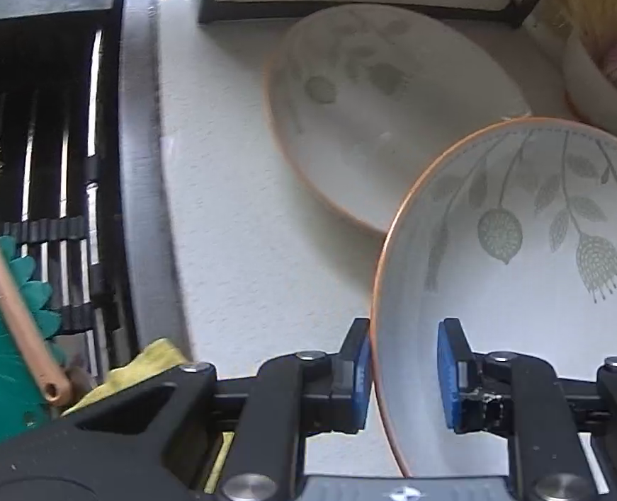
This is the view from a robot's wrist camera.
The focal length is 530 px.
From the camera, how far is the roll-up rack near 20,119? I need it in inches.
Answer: 14
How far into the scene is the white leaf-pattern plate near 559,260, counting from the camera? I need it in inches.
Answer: 8
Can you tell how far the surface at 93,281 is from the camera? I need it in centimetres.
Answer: 27
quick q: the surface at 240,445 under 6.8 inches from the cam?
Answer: yes
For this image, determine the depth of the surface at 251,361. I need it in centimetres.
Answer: 26
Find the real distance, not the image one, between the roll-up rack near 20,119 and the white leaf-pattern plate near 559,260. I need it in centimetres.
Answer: 38
